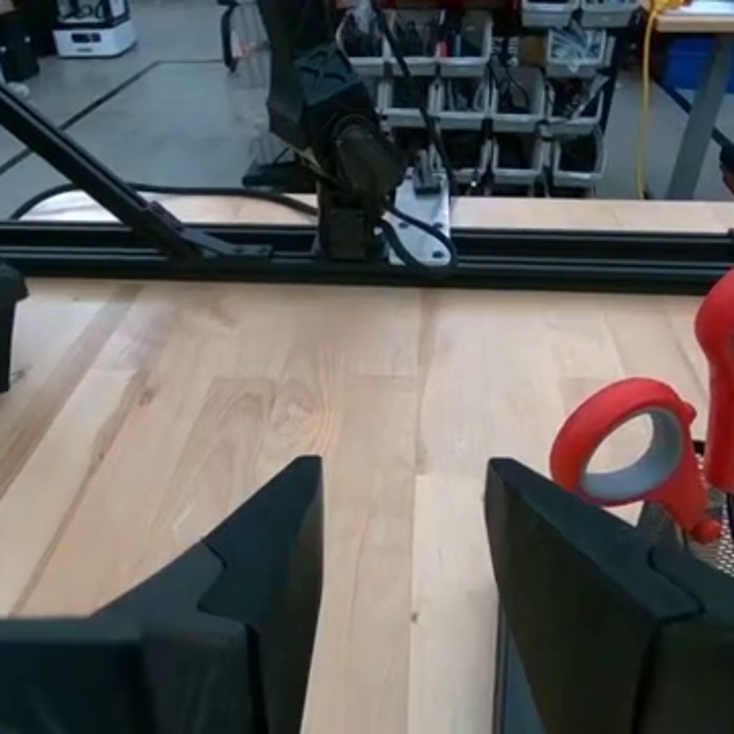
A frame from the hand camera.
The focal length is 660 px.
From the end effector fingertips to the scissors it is 11cm.
